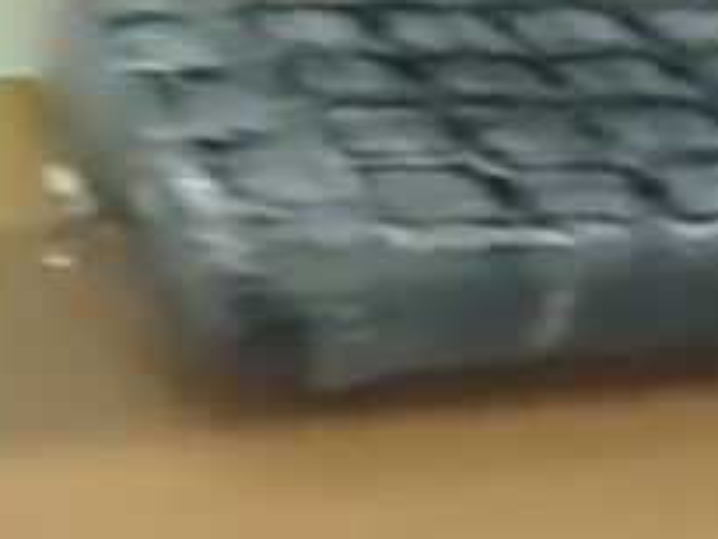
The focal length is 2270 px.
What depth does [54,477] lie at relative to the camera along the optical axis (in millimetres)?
649

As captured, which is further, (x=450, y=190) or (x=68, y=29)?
(x=68, y=29)

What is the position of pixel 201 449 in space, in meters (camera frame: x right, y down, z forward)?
(-0.046, 0.053, 0.660)

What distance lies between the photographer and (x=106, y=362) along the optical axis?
2.313 ft

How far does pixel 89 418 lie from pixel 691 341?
0.203m

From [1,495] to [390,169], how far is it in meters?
0.163

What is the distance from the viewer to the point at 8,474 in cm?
65.1

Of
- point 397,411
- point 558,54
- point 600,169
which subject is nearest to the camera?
point 397,411

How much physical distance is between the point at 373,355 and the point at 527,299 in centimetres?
6.1

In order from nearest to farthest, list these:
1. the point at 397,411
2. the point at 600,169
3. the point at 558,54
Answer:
the point at 397,411
the point at 600,169
the point at 558,54

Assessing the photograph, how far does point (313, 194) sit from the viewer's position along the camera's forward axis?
0.703m

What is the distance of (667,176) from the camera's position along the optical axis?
0.754 metres

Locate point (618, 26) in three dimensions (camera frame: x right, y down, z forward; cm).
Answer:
(9.7, -9.1, 86.1)

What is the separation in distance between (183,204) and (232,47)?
104 millimetres

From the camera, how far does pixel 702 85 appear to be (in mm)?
823

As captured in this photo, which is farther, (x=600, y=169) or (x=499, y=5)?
(x=499, y=5)

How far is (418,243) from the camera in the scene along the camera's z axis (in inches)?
27.37

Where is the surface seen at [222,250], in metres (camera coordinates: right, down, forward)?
(-0.042, -0.006, 0.703)

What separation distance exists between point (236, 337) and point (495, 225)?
0.283ft

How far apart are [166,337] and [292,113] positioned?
0.285ft

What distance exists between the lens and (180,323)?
0.712 m

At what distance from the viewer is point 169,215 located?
2.347 feet

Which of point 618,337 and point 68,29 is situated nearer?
point 618,337
